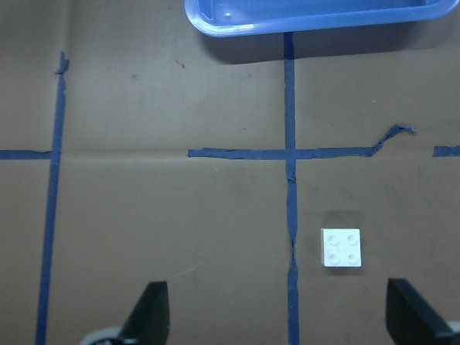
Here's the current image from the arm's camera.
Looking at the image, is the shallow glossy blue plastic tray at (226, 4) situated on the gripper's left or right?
Left
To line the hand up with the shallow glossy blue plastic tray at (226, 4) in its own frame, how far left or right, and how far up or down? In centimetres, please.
3.7 centimetres left, 19.6 centimetres up
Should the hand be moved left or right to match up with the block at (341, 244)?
Right
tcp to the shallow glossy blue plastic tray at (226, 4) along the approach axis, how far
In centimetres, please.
24.3 centimetres
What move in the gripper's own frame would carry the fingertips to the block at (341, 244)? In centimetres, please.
6.9 centimetres right, 3.4 centimetres down, 15.4 centimetres forward
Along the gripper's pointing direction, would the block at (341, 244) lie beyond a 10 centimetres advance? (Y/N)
Y
